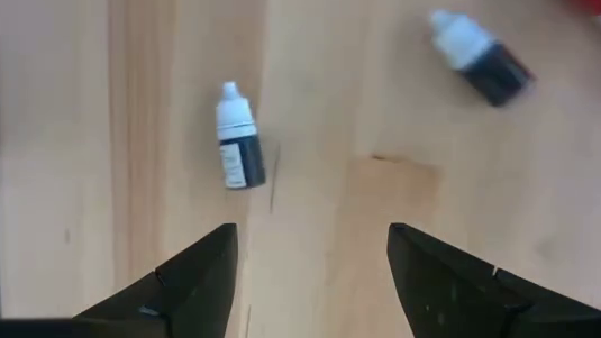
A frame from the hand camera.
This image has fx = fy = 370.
Say the depth of the small red-labelled bottle @ (479, 57). (in cm)

about 14.8 cm

Quick one: depth of the white cap @ (463, 40) in cm?

about 14.8 cm

Decide: the white cap @ (463, 40) or the small red-labelled bottle @ (479, 57), larger in actual size.

the small red-labelled bottle

